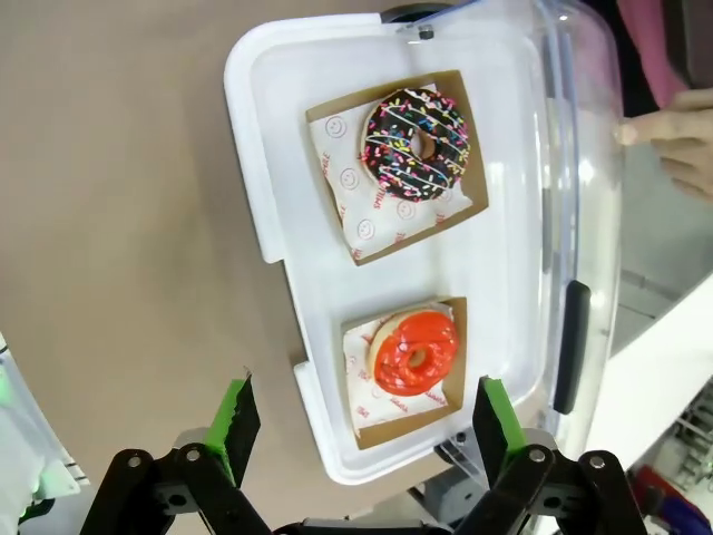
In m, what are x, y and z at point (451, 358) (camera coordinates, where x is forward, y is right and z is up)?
(0.390, 0.094, -0.082)

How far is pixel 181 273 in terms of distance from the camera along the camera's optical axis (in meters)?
0.306

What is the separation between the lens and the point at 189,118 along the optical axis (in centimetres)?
27.2

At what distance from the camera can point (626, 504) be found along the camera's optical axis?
0.067 m

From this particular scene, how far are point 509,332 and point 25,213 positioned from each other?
51.8cm

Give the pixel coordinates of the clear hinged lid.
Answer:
(557,223)

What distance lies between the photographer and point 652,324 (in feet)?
2.339

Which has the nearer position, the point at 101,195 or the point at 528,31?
the point at 101,195

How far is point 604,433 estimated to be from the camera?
0.747m

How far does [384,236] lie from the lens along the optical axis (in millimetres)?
353

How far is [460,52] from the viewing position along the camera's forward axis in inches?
13.08

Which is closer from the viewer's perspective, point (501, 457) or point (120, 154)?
point (501, 457)

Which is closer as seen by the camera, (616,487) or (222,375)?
(616,487)

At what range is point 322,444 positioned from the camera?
0.383 metres

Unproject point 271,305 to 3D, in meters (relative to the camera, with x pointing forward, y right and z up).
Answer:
(0.344, -0.074, -0.026)

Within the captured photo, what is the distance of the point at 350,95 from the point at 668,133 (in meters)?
0.235

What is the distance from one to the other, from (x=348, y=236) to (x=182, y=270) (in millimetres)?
140

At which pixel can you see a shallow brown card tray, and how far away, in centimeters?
[468, 193], 35.6 centimeters

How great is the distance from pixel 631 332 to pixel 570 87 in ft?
2.457
